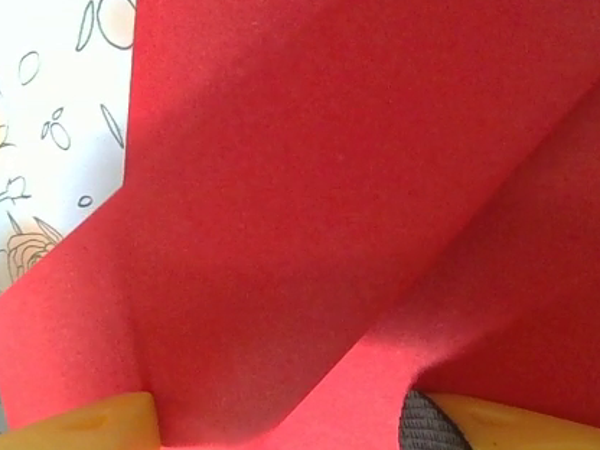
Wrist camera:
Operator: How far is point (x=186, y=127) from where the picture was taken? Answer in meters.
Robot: 0.085 meters
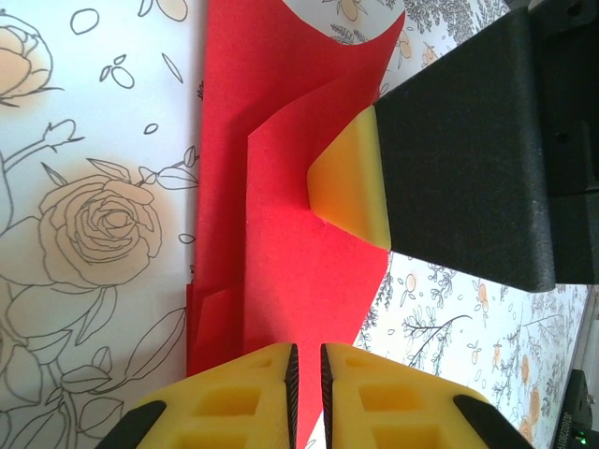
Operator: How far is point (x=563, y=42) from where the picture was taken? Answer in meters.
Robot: 0.070 meters
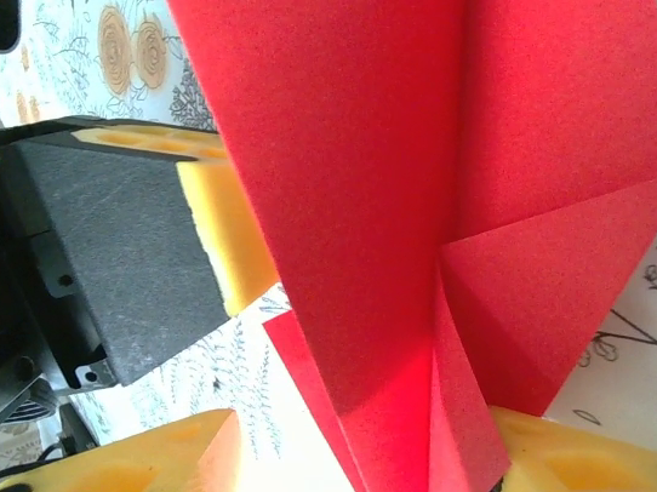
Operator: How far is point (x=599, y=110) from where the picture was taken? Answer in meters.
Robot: 0.073 meters
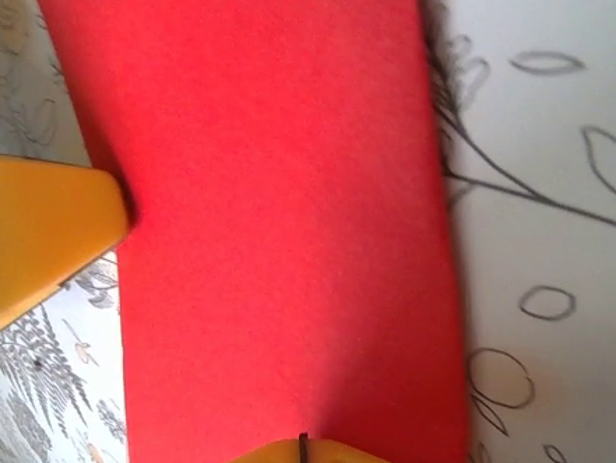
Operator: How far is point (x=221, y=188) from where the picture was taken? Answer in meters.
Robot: 0.095 meters
